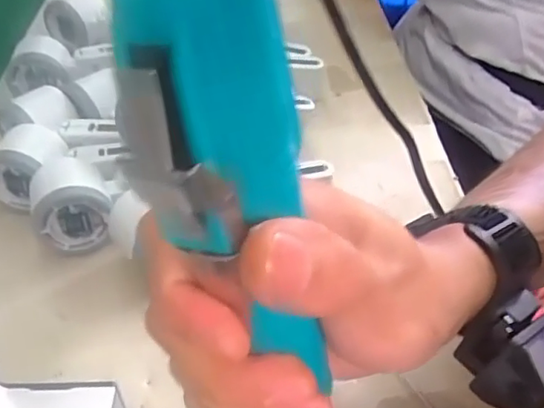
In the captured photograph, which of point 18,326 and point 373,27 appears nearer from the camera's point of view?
point 18,326

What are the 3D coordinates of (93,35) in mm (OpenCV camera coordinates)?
(-201, -189, 664)

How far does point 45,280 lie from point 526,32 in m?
0.578

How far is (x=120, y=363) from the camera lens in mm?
361

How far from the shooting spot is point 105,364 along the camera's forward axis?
0.363m

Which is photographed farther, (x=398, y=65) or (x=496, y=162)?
(x=496, y=162)

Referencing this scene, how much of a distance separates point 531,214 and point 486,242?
4.6cm

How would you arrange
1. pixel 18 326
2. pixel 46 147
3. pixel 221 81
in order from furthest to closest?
1. pixel 46 147
2. pixel 18 326
3. pixel 221 81

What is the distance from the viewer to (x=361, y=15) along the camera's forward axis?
2.286 ft

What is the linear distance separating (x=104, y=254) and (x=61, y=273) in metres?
0.033

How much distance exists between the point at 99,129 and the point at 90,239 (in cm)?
10.4

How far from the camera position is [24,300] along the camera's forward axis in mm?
402

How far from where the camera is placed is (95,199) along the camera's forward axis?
413 mm

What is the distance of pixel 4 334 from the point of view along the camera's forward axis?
37.9 centimetres

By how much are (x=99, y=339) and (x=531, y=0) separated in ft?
1.898

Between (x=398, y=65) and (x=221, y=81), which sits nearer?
(x=221, y=81)

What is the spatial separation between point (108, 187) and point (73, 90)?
0.425 ft

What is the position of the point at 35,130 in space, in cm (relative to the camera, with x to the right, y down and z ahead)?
(-19.4, -5.9, 47.7)

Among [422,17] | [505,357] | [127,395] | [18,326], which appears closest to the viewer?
[505,357]

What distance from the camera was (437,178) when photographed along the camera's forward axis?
0.489m

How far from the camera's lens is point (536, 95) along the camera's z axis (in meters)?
0.713

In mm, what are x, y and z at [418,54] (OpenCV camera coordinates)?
(196, -200, 790)

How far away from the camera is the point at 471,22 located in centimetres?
69.5
